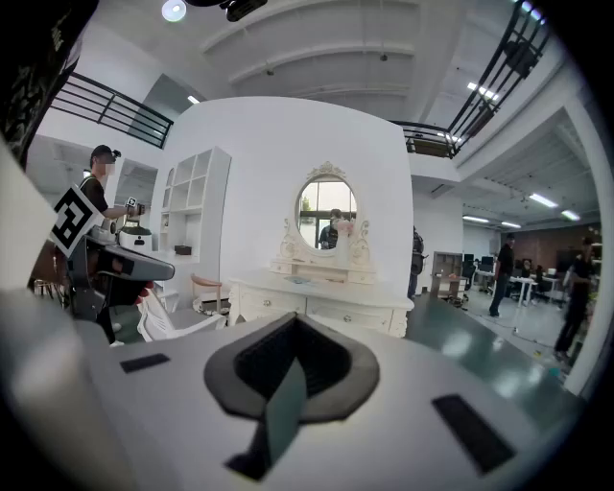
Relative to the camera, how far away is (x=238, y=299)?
2.512 feet

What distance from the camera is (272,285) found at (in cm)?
71.6

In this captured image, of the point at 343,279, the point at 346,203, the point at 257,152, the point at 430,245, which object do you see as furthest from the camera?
the point at 430,245

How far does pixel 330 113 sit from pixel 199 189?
57.77 inches

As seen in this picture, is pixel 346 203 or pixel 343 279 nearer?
pixel 343 279

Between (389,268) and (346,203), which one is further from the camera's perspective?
(346,203)

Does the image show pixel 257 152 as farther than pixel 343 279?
Yes

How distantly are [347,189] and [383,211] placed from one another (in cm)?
30.2

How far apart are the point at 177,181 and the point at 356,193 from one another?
1944 mm

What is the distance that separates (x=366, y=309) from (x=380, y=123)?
4.618ft

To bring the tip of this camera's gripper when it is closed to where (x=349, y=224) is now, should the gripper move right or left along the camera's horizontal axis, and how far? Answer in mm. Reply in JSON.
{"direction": "right", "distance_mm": 304}

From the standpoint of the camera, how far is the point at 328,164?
1.00 meters

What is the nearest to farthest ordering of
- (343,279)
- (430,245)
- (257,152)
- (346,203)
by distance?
(343,279) < (346,203) < (257,152) < (430,245)

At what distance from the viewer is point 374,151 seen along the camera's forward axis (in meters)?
0.93

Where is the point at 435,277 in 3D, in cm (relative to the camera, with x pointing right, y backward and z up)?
(303.1, -256.8, -74.2)

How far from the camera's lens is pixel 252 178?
4.013 ft

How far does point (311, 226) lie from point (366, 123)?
3.323 feet

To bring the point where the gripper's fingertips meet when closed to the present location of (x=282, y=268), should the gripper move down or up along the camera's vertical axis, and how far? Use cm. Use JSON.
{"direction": "down", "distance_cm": 10.6}

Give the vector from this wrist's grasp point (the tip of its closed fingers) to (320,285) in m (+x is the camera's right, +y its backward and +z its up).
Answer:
(0.110, -0.654, -0.164)

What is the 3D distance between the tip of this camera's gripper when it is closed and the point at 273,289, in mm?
614

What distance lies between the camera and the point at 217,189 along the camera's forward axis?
1246 mm

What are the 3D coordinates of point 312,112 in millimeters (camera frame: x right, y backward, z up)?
(98, -1069, 1234)

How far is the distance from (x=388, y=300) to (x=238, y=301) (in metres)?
0.78

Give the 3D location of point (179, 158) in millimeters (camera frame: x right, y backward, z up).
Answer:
(-1839, -1605, 1306)

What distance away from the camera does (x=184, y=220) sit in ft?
4.96

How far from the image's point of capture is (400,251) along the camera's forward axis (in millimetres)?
888

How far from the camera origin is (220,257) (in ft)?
4.47
